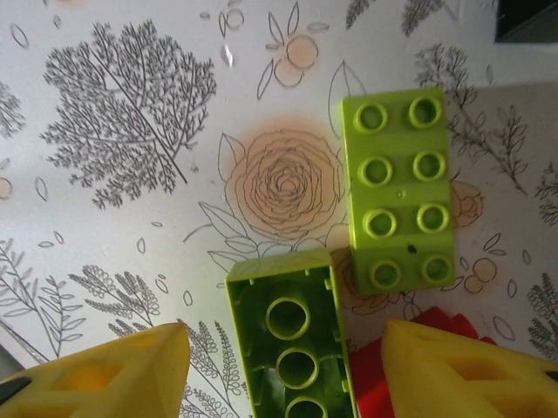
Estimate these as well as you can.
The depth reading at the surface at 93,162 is 12 cm.
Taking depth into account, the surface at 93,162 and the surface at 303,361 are 10 cm apart.
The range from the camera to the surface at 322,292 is 11 cm.
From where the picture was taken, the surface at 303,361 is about 11 cm away.
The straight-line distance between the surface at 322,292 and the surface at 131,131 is 8 cm.
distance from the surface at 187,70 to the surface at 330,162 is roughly 6 cm
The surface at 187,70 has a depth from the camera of 11 cm.
